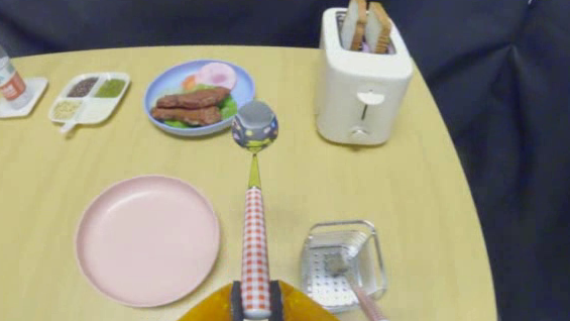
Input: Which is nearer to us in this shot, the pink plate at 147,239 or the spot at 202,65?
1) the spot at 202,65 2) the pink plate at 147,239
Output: 2) the pink plate at 147,239
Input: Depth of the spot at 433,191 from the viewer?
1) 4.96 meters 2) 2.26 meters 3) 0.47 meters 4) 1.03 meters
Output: 3) 0.47 meters
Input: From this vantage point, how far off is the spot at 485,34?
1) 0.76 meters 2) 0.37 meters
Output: 1) 0.76 meters
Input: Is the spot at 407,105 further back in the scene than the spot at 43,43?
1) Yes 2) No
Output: 2) No
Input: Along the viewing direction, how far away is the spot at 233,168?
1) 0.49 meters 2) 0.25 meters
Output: 1) 0.49 meters
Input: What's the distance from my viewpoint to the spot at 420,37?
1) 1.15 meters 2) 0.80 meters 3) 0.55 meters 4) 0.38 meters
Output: 2) 0.80 meters
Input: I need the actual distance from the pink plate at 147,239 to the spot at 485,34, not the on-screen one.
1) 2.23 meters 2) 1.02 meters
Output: 2) 1.02 meters
